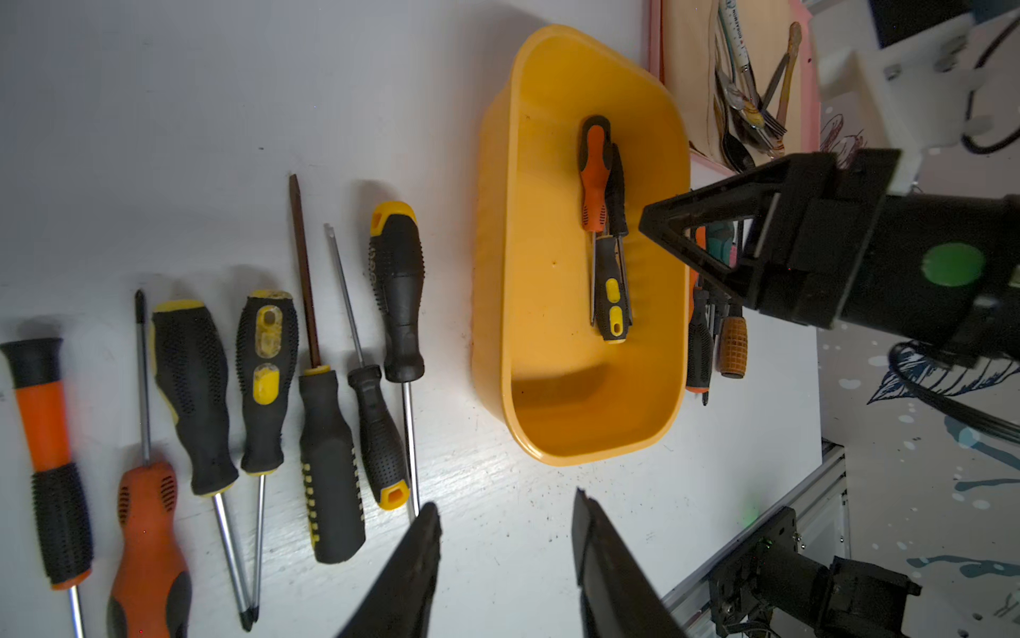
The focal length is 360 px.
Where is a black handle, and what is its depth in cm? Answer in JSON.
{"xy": [331, 486], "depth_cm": 17.8}
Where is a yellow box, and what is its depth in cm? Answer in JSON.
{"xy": [586, 397], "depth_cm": 29.7}
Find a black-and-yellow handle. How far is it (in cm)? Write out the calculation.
Pixel: (189, 357)
Edges: (183, 300), (204, 495)
Size in pixels = √((204 - 183)² + (495 - 300)²) = 196 px
Physical size ≈ 8.2 cm
Depth = focal length × physical size / size in pixels = 360 × 8.2 / 196 = 15.1 cm
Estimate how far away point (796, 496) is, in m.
0.516
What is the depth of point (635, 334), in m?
0.297
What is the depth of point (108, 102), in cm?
15.6
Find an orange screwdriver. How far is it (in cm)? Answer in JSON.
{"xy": [150, 596], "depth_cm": 14.8}
